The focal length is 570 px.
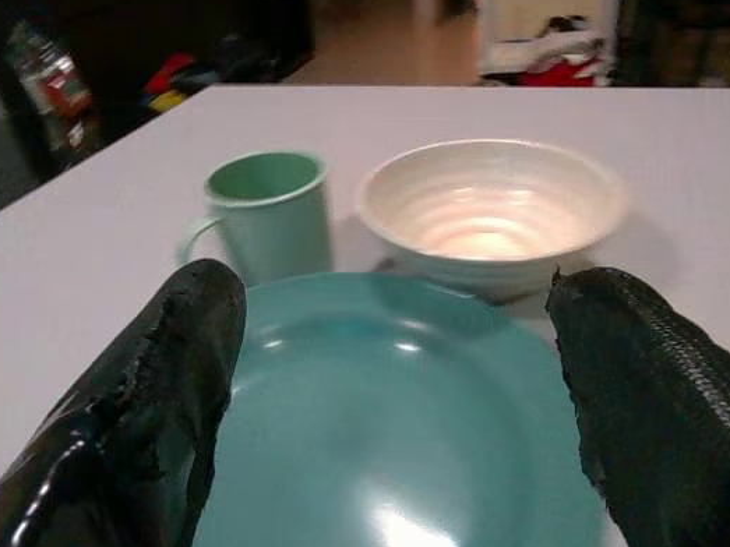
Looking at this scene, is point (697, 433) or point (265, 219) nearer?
point (697, 433)

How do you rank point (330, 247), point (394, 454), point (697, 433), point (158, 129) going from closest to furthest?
point (697, 433)
point (394, 454)
point (330, 247)
point (158, 129)

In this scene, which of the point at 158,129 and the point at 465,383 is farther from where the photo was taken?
the point at 158,129

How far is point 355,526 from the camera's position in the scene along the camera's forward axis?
23.7 cm

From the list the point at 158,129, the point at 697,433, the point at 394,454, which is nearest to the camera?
the point at 697,433

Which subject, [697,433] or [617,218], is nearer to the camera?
[697,433]

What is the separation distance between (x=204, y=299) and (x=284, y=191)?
1.017ft

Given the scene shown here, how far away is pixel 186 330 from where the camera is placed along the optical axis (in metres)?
0.08

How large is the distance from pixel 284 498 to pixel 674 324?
0.697 ft

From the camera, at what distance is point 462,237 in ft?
1.26

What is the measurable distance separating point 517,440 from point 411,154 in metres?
0.21

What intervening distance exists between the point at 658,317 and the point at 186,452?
0.06 meters

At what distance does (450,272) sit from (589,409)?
0.21m

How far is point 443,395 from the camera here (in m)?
0.28

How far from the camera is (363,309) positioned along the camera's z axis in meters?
0.32

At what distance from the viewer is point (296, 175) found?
0.38m

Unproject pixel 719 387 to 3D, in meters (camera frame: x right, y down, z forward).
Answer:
(0.039, 0.012, 0.063)

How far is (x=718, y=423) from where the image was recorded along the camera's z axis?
62 millimetres

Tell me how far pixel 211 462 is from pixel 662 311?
0.07 m

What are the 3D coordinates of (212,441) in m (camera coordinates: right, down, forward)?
(-0.022, 0.024, 0.083)

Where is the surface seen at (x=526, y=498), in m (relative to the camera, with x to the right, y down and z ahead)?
(0.063, 0.088, 0.226)

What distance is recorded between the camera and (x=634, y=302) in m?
0.08

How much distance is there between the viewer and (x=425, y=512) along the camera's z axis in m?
0.24
